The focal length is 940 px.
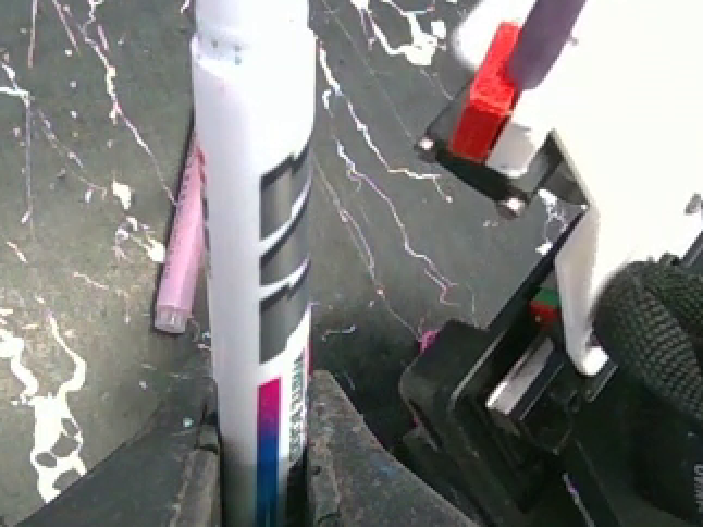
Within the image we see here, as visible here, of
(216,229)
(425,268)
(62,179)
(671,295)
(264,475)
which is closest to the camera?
(216,229)

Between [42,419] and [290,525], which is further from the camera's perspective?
[42,419]

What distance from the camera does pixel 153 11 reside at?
323 millimetres

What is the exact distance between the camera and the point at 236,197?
0.262 feet

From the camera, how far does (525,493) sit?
0.221 m

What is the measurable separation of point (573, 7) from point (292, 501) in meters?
0.092

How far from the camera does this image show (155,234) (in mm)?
304

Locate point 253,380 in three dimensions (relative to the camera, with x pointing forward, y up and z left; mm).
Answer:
(96, -12, 10)

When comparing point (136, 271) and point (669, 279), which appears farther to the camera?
point (136, 271)

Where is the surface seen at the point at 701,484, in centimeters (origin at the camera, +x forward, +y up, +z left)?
(20.4, -4.7, -7.3)

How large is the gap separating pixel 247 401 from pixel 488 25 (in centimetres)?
10.4

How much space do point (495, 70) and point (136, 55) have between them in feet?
0.594

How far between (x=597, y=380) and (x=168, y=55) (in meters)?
0.191

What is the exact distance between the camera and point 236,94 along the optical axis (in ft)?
0.239

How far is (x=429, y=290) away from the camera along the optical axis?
343mm

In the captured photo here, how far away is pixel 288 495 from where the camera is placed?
10.9 cm

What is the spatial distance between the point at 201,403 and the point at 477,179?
0.283ft

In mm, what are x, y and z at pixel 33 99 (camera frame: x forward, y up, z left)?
(298, 53, 103)

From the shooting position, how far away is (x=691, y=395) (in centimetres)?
19.8

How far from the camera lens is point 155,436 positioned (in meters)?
0.108

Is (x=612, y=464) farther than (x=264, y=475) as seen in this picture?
Yes

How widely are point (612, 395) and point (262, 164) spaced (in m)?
0.148

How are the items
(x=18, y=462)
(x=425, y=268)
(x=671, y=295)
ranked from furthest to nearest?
(x=425, y=268) > (x=18, y=462) > (x=671, y=295)
